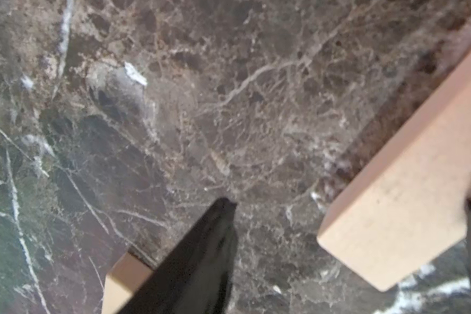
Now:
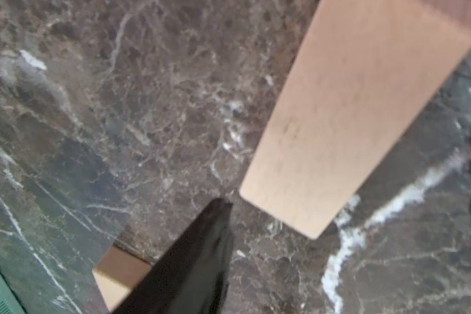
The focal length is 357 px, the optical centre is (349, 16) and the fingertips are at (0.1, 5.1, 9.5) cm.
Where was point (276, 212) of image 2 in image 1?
[350, 262]
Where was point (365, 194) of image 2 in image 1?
[441, 266]
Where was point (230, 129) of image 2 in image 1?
[327, 183]
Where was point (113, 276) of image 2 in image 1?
[124, 283]
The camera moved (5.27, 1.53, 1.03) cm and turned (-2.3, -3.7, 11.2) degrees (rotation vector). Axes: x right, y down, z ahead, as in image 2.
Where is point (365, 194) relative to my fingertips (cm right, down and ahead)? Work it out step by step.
Match in image 1: (441, 266)
Lens distortion: small
Without the rotation = (441, 266) rotated by (2.3, 3.7, -11.2) degrees = (509, 226)
Disparity in x = 509 - 365 = 144 px
Pixels from centre = 509 - 349 = 160 px
Depth = (focal length * move right - pixels from centre * move ahead) / disparity = (357 * 5.27 - 160 * 1.03) / 144 = (1881.39 - 164.8) / 144 = 1716.59 / 144 = 11.9 cm
Right of the camera ~ 0.5 cm
Down from the camera ~ 5.6 cm
Offset = (right, down, depth) - fingertips = (0.5, 5.6, 11.9) - (0.1, 5.1, 9.5) = (0.4, 0.5, 2.4) cm
Would closing now pinch that exact spot? no
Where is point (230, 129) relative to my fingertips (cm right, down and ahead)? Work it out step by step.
Match in image 1: (327, 183)
Lens distortion: small
Without the rotation = (327, 183) rotated by (2.3, 3.7, -11.2) degrees = (381, 165)
Disparity in x = 381 - 230 = 151 px
Pixels from centre = 381 - 349 = 32 px
Depth = (focal length * move right - pixels from centre * move ahead) / disparity = (357 * 5.27 - 32 * 1.03) / 151 = (1881.39 - 32.96) / 151 = 1848.43 / 151 = 12.2 cm
Right of the camera ~ -4.1 cm
Down from the camera ~ 3.7 cm
Offset = (right, down, depth) - fingertips = (-4.1, 3.7, 12.2) - (0.1, 5.1, 9.5) = (-4.2, -1.4, 2.7) cm
Would closing now pinch that exact spot? no
